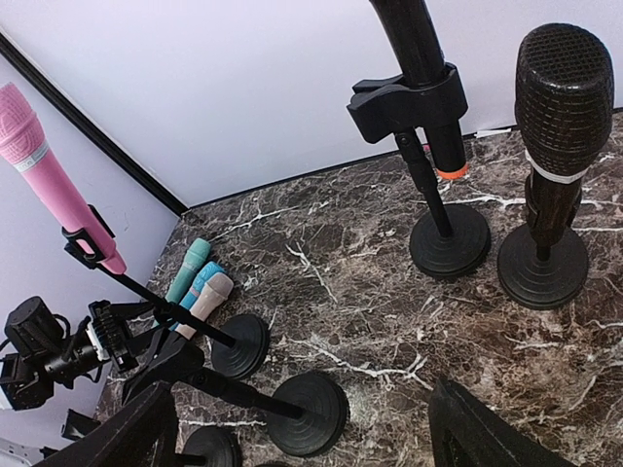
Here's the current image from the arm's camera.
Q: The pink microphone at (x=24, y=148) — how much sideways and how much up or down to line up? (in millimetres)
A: left: 217 millimetres; up: 65 millimetres
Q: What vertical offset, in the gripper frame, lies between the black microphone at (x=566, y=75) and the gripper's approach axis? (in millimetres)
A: up: 101 millimetres
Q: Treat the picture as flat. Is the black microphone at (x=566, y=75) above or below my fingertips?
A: above
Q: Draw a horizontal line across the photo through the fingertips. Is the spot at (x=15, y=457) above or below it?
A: below
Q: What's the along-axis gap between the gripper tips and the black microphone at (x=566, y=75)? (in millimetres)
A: 31 millimetres
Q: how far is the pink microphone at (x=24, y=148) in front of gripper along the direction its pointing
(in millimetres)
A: 138 millimetres
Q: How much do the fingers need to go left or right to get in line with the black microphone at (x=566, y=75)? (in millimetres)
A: right: 86 millimetres
